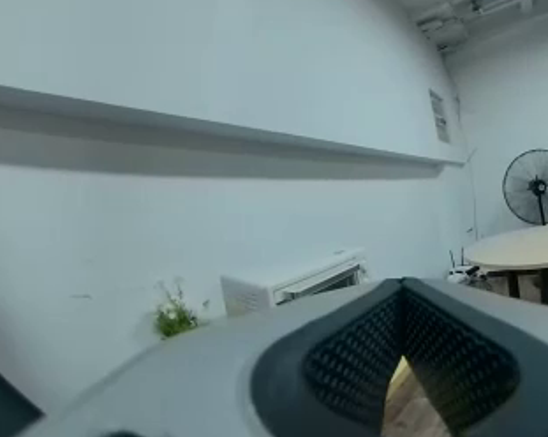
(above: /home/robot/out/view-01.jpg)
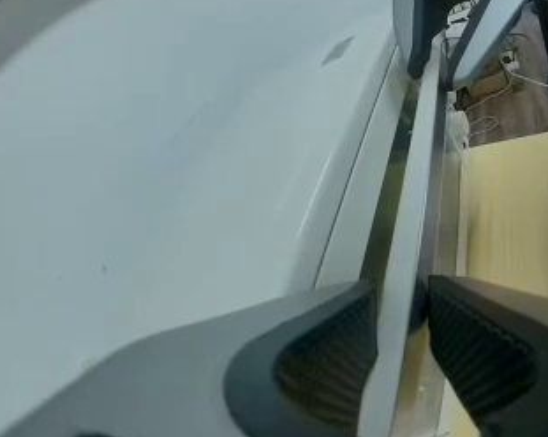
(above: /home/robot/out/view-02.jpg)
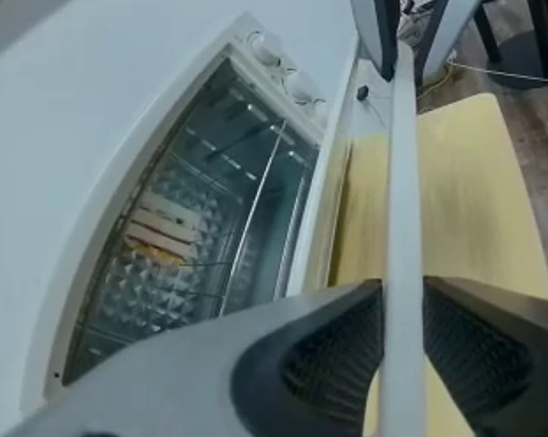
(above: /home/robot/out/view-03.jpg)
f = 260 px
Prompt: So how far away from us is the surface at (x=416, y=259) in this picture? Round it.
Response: Approximately 0.1 m.

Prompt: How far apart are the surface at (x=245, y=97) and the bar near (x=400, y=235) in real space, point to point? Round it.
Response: Just about 0.3 m.

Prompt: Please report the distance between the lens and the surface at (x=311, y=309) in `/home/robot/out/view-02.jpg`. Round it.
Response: Roughly 0.1 m from the viewpoint.

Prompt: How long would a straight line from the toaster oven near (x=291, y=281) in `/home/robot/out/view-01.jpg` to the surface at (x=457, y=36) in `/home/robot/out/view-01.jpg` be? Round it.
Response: Around 3.2 m, point to point.

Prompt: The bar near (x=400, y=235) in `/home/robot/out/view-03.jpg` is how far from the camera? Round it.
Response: I'd estimate 0.1 m.

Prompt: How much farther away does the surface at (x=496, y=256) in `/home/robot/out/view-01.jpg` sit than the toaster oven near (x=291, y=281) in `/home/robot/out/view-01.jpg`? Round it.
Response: That's about 0.4 m.

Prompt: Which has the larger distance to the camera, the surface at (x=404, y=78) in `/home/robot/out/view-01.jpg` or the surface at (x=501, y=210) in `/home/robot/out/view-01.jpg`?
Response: I think the surface at (x=501, y=210) in `/home/robot/out/view-01.jpg`.

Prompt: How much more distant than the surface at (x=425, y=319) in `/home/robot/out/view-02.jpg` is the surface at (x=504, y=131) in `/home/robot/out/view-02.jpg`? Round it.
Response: About 0.9 m further away.

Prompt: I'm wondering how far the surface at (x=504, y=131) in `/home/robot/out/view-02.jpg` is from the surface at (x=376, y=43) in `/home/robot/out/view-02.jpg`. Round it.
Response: Roughly 1.4 m in a straight line.

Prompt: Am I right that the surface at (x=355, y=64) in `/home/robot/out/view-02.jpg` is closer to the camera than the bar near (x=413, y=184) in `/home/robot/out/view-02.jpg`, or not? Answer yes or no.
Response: no

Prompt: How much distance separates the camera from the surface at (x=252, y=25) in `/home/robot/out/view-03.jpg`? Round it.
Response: About 0.3 m.

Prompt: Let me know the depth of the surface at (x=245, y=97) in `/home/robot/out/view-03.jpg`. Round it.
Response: It's about 0.3 m away.

